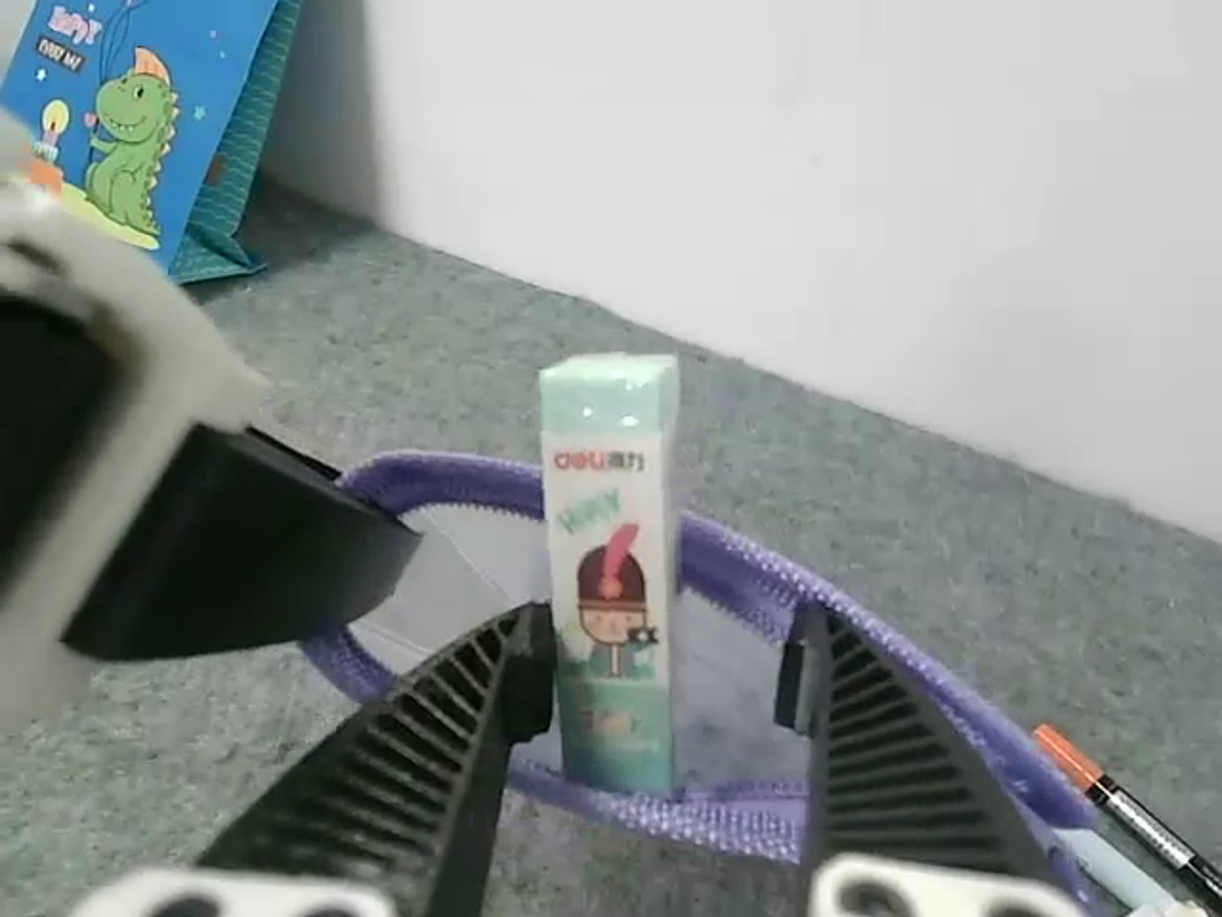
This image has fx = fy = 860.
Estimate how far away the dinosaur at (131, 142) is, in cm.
51.1
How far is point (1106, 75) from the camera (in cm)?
35.6
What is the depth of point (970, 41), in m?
0.37
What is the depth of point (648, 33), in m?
0.44
